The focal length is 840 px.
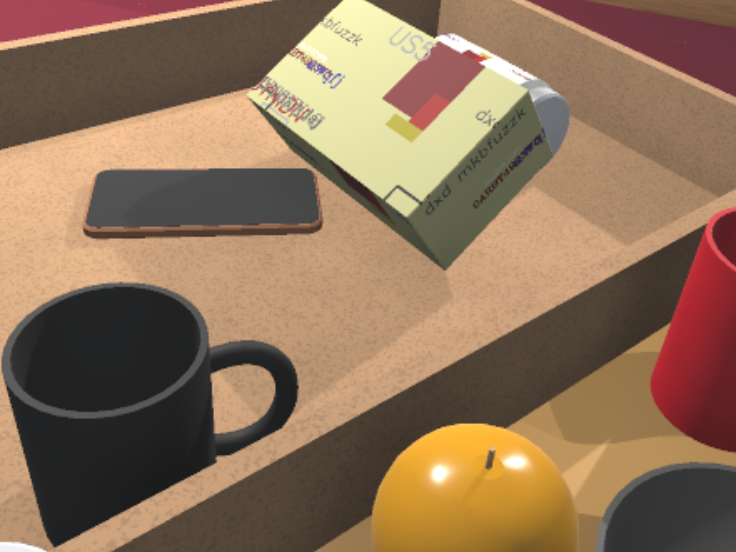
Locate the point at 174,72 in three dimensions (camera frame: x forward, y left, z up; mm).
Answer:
(647, 149, 157)

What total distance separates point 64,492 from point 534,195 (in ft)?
1.26

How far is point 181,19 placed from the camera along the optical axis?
626mm

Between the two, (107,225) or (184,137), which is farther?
(184,137)

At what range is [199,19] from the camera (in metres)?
0.64

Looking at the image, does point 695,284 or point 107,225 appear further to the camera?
point 107,225

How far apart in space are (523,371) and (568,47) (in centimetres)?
37.2

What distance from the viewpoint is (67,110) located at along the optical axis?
2.006ft

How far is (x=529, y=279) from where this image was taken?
520 mm

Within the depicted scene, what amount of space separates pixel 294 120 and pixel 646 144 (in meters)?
0.29

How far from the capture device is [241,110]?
2.187 feet

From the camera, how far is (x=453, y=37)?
0.63 metres

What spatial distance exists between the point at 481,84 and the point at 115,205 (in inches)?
9.56

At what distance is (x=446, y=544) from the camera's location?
0.978ft

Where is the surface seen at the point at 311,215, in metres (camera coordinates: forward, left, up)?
(0.545, 0.037, 0.039)

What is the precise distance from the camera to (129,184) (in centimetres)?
56.0

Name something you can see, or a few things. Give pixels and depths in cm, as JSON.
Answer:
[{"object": "box", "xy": [404, 125], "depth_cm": 50.0}, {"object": "phone", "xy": [202, 202], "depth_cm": 54.9}]
